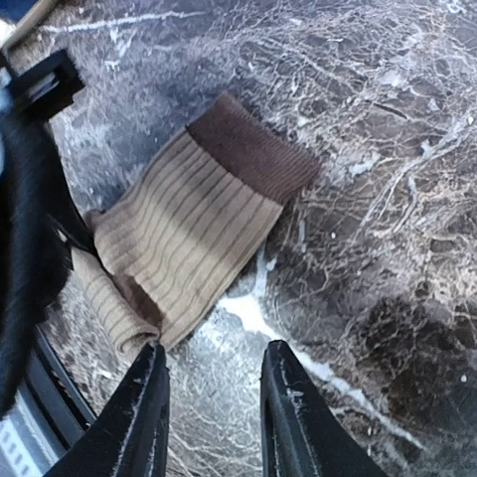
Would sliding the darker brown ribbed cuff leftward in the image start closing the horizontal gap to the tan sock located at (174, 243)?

yes

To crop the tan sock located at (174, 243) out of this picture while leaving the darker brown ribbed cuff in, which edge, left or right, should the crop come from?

left

